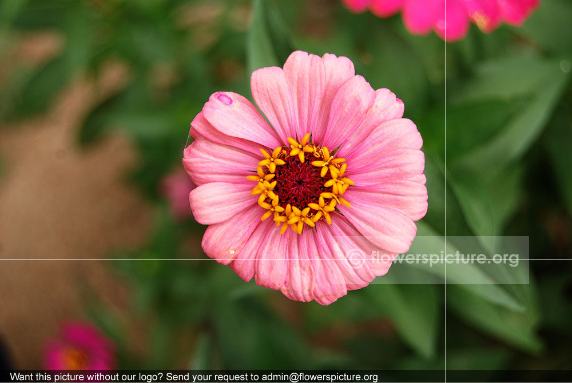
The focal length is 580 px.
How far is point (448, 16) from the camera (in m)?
0.199
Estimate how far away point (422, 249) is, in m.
0.151
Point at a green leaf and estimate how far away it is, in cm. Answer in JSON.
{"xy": [460, 270], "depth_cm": 15.0}
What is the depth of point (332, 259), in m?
0.133
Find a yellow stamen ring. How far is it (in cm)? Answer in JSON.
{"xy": [312, 208], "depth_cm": 14.0}
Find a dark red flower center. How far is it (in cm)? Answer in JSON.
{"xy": [299, 182], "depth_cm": 14.4}
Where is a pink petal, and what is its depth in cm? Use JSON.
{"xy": [332, 86], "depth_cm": 13.2}
